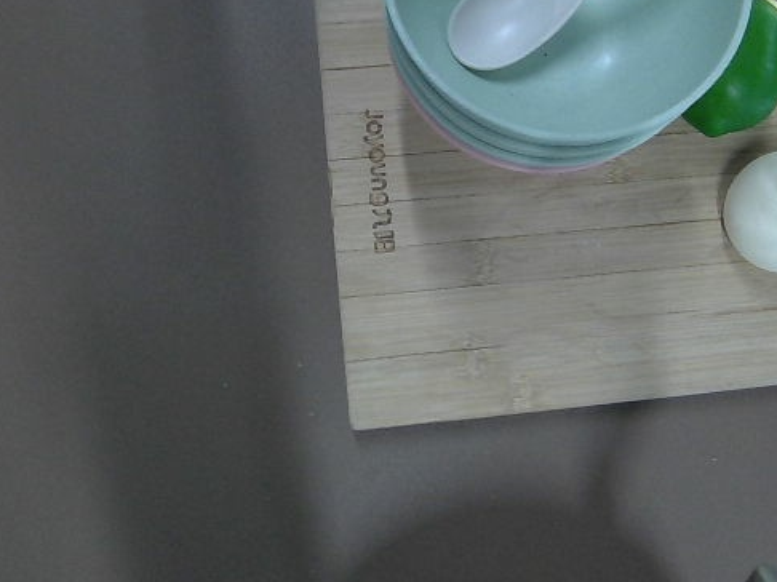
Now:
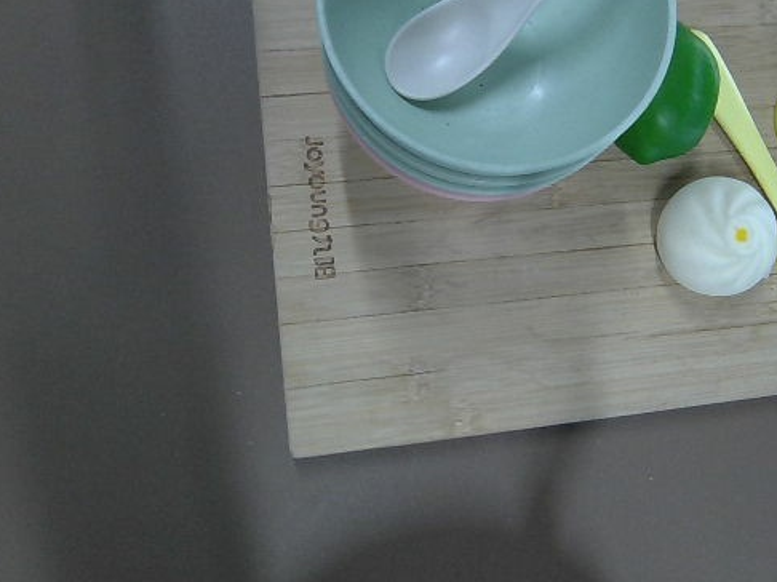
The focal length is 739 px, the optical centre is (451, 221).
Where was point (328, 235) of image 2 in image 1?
[388, 209]
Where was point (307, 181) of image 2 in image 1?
[367, 154]
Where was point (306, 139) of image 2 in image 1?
[365, 113]
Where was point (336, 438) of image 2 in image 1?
[396, 412]
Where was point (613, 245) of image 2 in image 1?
[677, 221]
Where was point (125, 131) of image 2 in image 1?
[189, 106]
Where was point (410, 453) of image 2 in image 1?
[469, 428]
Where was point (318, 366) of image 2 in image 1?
[378, 340]
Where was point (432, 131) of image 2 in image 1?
[496, 101]
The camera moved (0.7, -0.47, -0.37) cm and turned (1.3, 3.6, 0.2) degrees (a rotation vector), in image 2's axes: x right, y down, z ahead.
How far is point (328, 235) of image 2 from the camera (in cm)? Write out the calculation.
Match in image 1: (388, 209)
Lens distortion: small
Corrected for the turn = (388, 209) rotated by (-1.3, -3.6, -0.2) degrees = (341, 226)
Disparity in x = 341 − 328 = 13 px
Pixels from centre = 341 − 451 = -110 px
Depth = (focal length × move right − pixels from centre × move ahead) ÷ disparity = (739 × 0.7 − (-110) × (-0.37)) ÷ 13 = (517.3 − 40.7) ÷ 13 = 476.6 ÷ 13 = 36.7 cm
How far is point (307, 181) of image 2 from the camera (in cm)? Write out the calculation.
Match in image 1: (367, 154)
Lens distortion: small
Corrected for the turn = (367, 154) rotated by (-1.3, -3.6, -0.2) degrees = (320, 171)
Disparity in x = 320 − 307 = 13 px
Pixels from centre = 320 − 451 = -131 px
Depth = (focal length × move right − pixels from centre × move ahead) ÷ disparity = (739 × 0.7 − (-131) × (-0.37)) ÷ 13 = (517.3 − 48.47) ÷ 13 = 468.83 ÷ 13 = 36.1 cm
